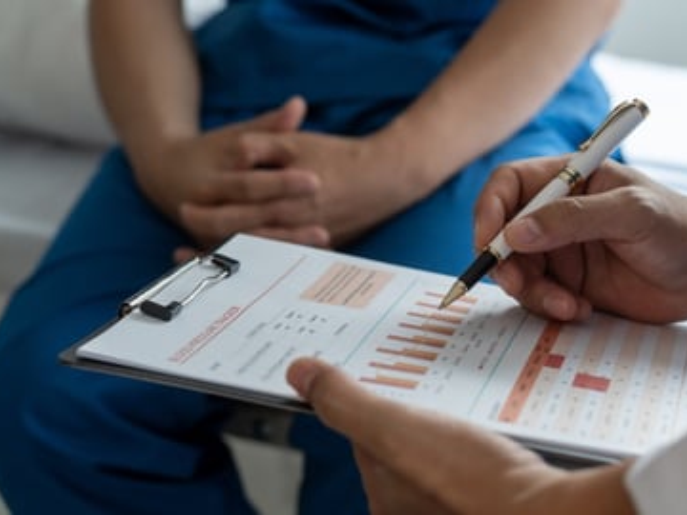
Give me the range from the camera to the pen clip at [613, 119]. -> about 87.9cm
